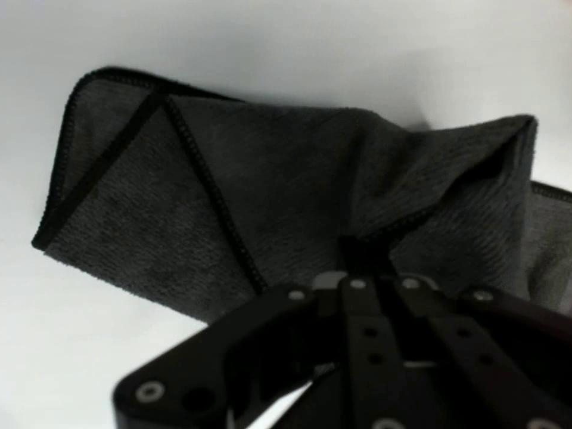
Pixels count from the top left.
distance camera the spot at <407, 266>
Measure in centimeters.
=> Estimated at 16.4 cm.
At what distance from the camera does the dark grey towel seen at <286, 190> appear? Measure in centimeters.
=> Its depth is about 19.5 cm.
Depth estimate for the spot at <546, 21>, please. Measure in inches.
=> 8.3 in, roughly.
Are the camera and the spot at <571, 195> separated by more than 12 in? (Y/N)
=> N.
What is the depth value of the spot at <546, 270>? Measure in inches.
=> The camera is 8.6 in from the spot at <546, 270>.
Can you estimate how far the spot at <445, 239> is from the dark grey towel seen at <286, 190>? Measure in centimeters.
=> About 7.1 cm, straight-line.
